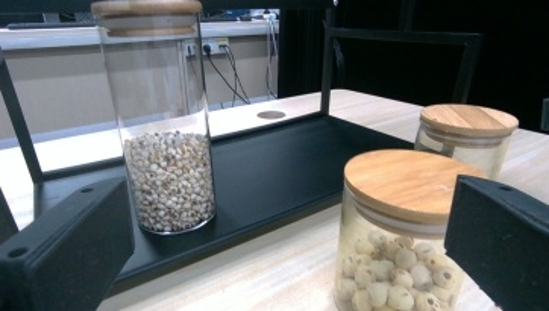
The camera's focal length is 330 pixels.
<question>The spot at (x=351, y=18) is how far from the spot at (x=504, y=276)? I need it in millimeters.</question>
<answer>about 1247mm</answer>
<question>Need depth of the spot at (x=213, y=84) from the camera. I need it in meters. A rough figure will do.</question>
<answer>about 2.12m</answer>
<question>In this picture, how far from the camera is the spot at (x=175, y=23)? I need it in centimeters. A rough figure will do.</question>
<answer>about 21cm</answer>
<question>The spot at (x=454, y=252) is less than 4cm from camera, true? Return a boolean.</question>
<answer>false</answer>
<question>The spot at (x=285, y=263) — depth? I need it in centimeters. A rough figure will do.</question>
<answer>about 25cm</answer>
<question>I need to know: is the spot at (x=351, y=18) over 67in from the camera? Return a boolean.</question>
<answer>false</answer>
